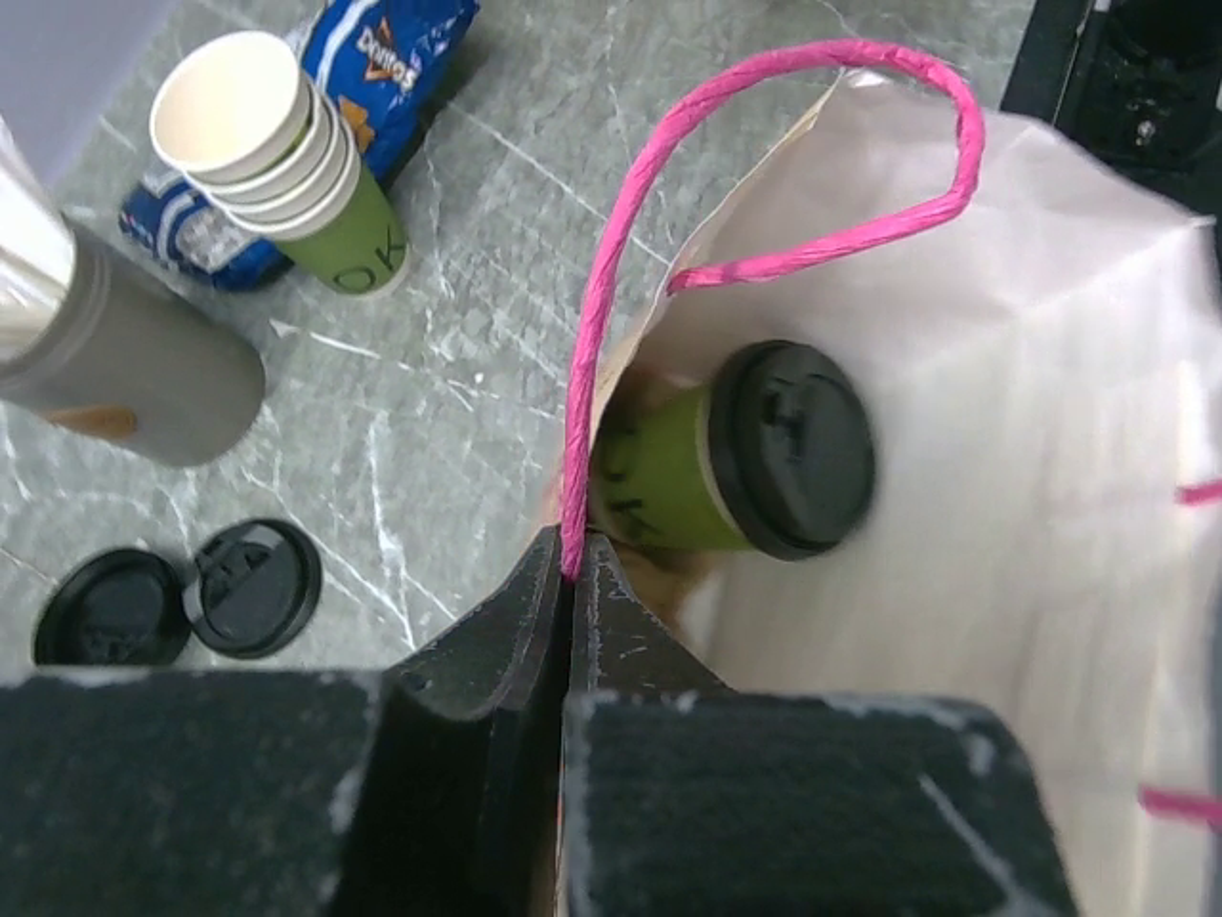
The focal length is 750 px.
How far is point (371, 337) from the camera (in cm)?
52.1
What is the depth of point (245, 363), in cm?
51.2
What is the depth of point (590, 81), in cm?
55.5
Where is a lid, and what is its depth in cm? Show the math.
Location: (252, 597)
Edge pixels: (188, 589), (319, 589)
Size in pixels = 319 - 188 = 131 px
Actual size: about 8.4 cm
Distance from the camera = focal length * actual size / size in pixels = 750 * 8.4 / 131 = 48.1 cm
